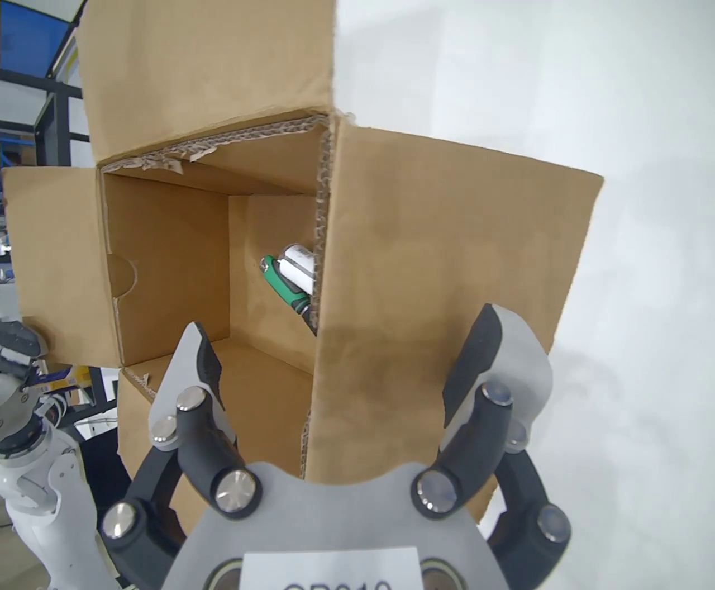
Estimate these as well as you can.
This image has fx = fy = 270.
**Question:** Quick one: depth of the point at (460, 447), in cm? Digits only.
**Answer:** 6.5

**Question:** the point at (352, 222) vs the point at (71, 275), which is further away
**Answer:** point at (71, 275)

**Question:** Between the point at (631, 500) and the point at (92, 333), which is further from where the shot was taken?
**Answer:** point at (92, 333)

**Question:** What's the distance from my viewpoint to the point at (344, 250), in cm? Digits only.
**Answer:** 11.4

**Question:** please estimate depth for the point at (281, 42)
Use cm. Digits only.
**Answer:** 10.4

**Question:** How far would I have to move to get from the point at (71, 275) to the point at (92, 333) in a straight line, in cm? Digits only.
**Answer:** 7.3

